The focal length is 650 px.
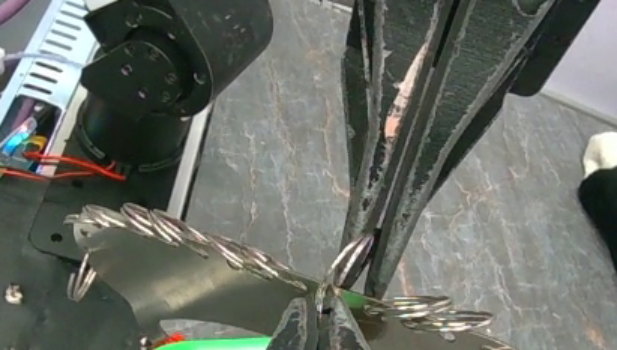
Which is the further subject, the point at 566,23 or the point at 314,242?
the point at 314,242

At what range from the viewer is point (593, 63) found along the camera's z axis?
2.405ft

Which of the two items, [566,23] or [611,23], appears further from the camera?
[611,23]

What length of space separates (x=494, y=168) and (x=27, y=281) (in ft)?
1.284

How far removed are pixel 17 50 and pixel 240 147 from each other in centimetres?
16.3

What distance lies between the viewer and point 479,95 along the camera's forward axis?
0.145 meters

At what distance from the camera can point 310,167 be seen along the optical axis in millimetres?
489

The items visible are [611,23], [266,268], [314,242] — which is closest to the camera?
[266,268]

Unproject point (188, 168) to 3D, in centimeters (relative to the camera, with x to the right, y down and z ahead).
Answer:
(-8.1, -0.3, 44.6)

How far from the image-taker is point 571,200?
1.932 ft

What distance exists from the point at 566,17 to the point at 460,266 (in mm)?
339

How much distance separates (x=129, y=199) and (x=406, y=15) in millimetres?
296

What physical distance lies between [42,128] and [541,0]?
35.1cm

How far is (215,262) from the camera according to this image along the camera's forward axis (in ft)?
0.579

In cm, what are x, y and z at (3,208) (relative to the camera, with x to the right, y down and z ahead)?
(-17.4, 2.0, 37.5)

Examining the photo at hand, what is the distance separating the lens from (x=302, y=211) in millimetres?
462

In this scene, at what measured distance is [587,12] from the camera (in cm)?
17.0

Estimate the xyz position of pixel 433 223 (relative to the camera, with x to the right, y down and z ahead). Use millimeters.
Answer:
(98, 38, 504)

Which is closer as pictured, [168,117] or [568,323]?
[168,117]

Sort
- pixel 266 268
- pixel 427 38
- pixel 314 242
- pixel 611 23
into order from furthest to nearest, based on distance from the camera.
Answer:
pixel 611 23, pixel 314 242, pixel 266 268, pixel 427 38

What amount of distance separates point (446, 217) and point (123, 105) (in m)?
0.273

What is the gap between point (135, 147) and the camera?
0.397 m

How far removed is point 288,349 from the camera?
0.108m
